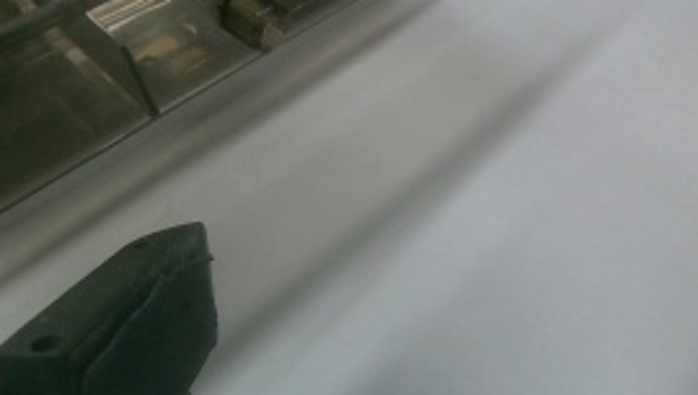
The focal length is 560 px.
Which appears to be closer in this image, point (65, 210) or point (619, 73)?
point (65, 210)

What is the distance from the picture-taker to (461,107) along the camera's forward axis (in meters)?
0.207

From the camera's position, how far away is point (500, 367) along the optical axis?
147 millimetres

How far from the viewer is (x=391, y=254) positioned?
17.2cm

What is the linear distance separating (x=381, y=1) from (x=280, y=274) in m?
0.139

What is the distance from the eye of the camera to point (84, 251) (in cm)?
18.1

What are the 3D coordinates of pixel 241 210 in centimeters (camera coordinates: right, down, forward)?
(-3.4, 0.4, 18.6)

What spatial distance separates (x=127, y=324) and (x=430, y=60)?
17.8 cm

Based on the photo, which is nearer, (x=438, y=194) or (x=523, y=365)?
(x=523, y=365)

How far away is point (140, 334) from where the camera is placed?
7.4 centimetres

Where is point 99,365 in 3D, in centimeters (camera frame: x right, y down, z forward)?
(-2.8, 1.9, 6.6)

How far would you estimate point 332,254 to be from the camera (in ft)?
0.569

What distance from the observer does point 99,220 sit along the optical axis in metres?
0.188

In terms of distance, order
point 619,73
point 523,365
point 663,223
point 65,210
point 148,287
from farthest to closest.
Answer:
1. point 619,73
2. point 65,210
3. point 663,223
4. point 523,365
5. point 148,287

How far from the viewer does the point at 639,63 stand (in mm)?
215

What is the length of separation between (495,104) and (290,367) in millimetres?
120

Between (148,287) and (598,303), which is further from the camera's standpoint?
(598,303)

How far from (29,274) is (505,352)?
0.142 m

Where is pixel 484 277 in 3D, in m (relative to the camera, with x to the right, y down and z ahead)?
(0.041, 0.024, 0.164)

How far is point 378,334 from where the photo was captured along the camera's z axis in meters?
0.156

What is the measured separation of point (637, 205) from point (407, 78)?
0.096m

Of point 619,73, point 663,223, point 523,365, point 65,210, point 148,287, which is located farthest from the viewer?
point 619,73
